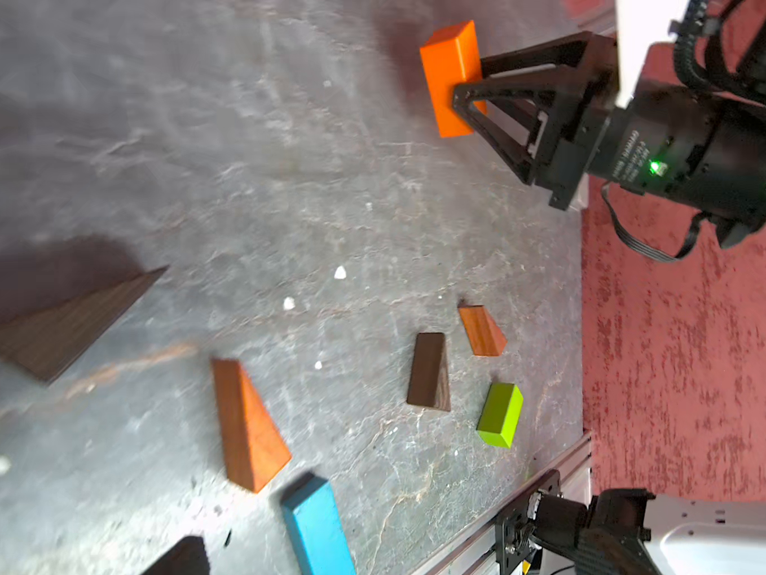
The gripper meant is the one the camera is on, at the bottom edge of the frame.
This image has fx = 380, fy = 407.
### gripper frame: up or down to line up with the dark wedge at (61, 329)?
Up

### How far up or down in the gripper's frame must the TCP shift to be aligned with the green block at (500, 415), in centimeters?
17.1 cm down

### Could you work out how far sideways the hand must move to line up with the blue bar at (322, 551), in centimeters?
4.5 cm left

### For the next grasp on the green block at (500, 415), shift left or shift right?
Right

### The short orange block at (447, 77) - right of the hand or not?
Yep

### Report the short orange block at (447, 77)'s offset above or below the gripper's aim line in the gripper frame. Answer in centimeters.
11.9 cm up

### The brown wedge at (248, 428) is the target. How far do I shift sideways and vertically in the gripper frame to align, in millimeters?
71 mm left, 34 mm down

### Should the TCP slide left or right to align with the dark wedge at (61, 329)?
Left

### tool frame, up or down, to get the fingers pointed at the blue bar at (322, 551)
Down

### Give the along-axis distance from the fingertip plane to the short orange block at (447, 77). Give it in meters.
0.251 m

